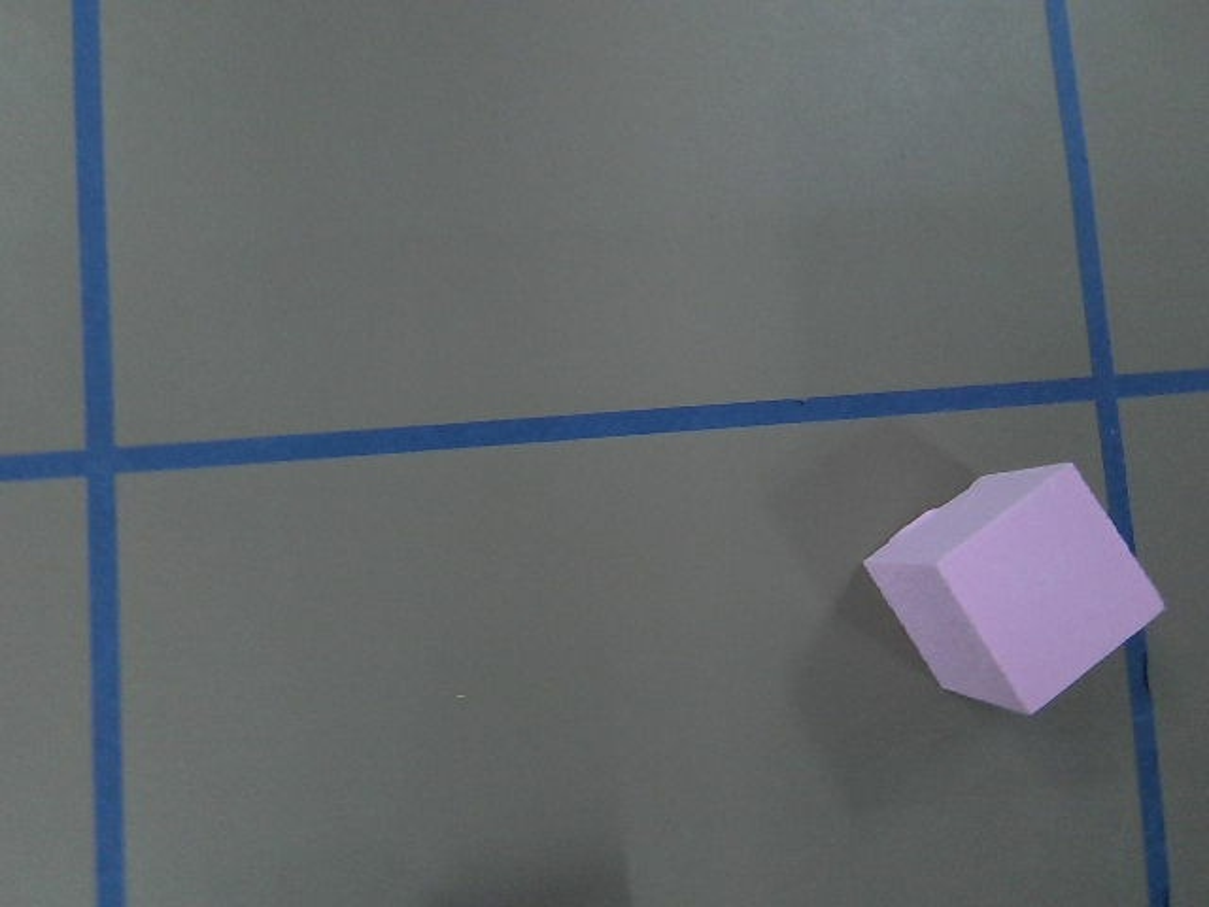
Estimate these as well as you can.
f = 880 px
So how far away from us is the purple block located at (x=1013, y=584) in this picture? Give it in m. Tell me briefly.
The distance between the lens and the purple block located at (x=1013, y=584) is 0.297 metres.
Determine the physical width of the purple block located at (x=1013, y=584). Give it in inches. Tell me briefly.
To grasp the purple block located at (x=1013, y=584), the gripper must open about 3.3 inches.
